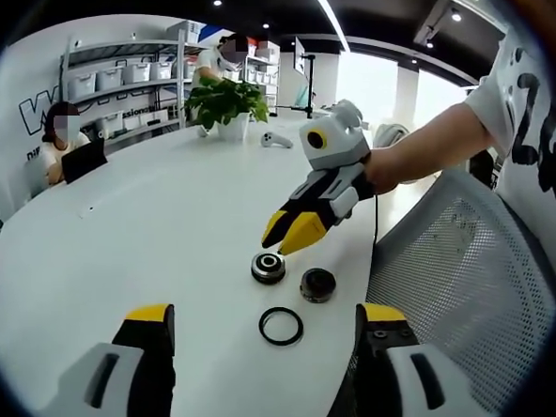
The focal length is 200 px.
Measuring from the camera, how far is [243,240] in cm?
29.9

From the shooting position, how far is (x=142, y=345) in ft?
0.179

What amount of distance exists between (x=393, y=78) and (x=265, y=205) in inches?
213.95

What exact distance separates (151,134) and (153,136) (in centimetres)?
4.3

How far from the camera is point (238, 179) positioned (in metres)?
0.483

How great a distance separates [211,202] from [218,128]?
1.868ft

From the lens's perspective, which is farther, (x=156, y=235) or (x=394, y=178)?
(x=156, y=235)

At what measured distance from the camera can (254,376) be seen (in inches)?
5.36

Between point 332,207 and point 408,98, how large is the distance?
17.930 feet

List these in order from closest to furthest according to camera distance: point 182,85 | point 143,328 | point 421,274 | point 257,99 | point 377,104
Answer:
point 143,328
point 421,274
point 257,99
point 182,85
point 377,104

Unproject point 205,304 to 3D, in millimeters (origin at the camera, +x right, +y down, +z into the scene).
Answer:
(-84, 111, 200)

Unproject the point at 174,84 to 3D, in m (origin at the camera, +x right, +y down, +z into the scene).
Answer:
(-1.474, -1.817, 2.165)

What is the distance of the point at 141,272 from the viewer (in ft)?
0.730

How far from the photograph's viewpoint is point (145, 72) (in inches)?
54.69

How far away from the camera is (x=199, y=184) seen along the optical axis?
17.95 inches

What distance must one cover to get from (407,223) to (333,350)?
0.211m

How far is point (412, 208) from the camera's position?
0.256 meters

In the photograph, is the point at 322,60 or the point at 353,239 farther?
the point at 322,60

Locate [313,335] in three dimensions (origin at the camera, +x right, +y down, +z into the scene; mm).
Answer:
(38, 134, 177)

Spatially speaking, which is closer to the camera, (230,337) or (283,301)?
(230,337)

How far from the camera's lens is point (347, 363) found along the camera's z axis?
147mm

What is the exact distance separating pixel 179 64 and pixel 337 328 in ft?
9.036

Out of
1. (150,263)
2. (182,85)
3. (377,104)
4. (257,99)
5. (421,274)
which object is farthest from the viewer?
(377,104)
